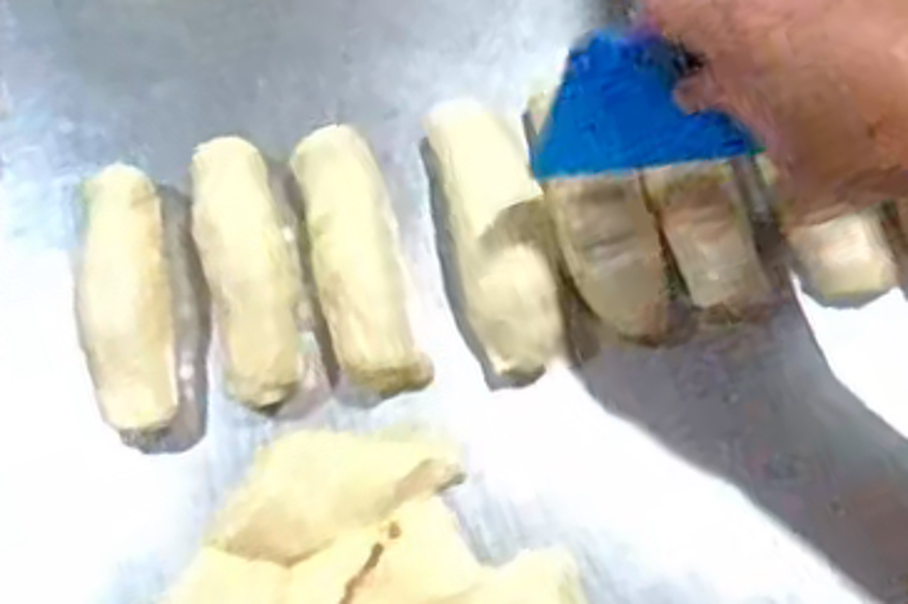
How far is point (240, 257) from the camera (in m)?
0.540
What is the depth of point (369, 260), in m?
0.544
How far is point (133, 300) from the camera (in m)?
0.543
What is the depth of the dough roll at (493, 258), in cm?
55.1
